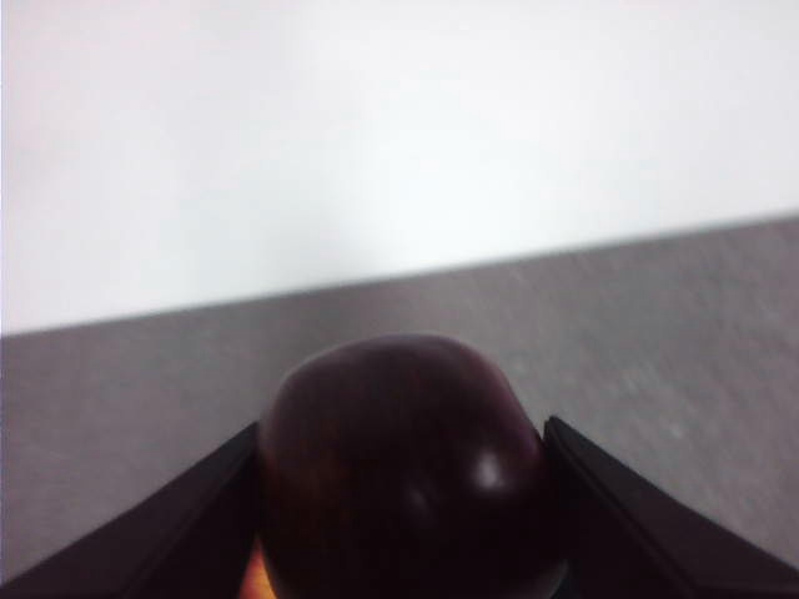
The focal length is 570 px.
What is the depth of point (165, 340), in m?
0.657
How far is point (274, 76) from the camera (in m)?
0.493
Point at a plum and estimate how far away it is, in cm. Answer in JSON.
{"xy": [406, 468], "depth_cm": 8.7}
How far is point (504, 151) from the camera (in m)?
0.634
